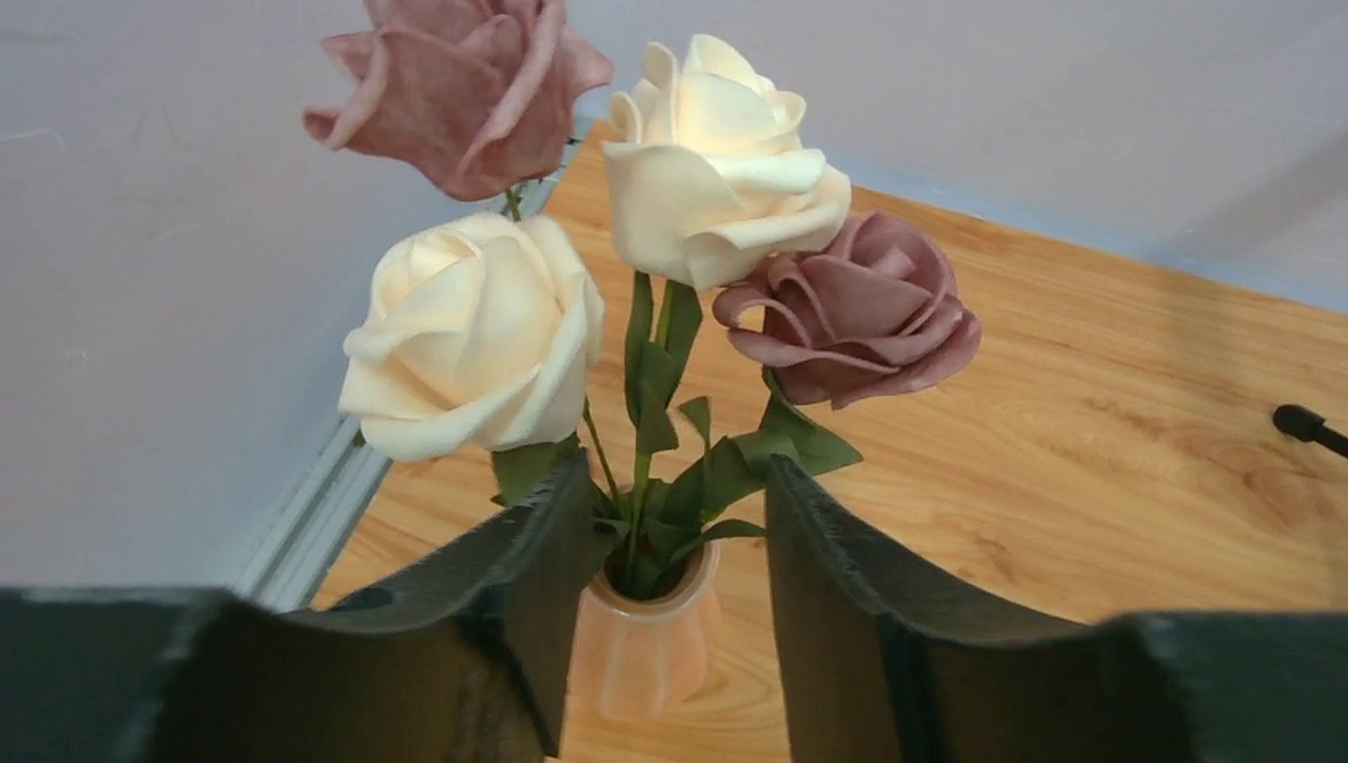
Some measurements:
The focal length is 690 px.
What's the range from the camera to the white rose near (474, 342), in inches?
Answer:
4.3 in or so.
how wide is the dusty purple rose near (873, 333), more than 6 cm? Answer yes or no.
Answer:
No.
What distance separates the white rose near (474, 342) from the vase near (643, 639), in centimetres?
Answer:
10.5 cm
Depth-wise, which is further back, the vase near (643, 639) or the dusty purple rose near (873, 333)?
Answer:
It's the vase.
